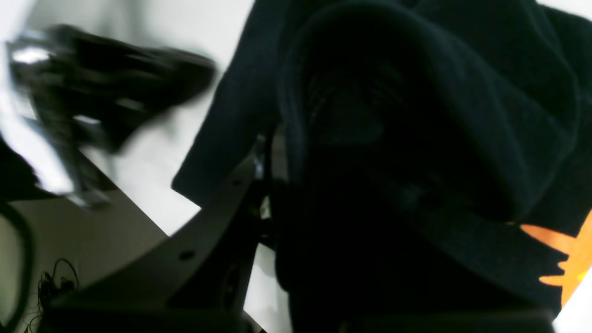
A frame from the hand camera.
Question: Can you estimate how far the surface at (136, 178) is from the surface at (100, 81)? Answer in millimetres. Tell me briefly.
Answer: Roughly 90mm in a straight line.

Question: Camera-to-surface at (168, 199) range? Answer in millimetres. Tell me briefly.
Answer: Maybe 233mm.

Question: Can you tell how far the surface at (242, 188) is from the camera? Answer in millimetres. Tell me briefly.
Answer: Approximately 82mm.

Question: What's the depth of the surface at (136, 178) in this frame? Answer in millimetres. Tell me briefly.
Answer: Estimated at 245mm.

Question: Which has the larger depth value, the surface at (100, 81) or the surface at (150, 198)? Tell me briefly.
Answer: Farther: the surface at (150, 198)

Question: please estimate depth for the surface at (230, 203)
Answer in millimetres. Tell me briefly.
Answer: The depth is 75mm.

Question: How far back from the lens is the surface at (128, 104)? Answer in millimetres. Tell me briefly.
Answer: The depth is 213mm.

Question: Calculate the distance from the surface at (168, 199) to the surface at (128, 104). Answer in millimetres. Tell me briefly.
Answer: That's roughly 88mm.

